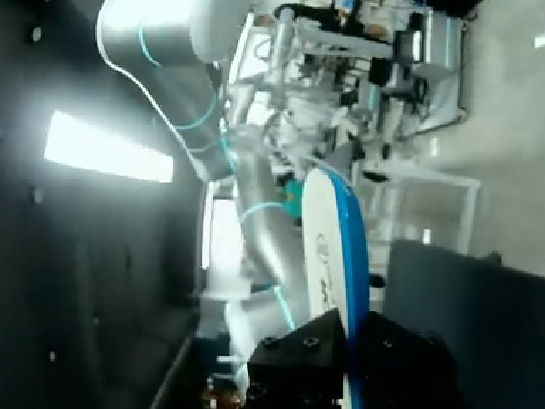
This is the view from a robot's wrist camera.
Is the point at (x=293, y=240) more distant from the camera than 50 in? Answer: No
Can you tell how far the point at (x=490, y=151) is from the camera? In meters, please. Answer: 1.173 m
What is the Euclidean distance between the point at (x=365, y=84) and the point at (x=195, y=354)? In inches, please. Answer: 176.8 in
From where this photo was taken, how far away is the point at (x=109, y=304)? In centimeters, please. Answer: 288.6 cm
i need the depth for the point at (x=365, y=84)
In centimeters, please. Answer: 281.2 cm
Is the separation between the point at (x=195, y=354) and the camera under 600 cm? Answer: Yes
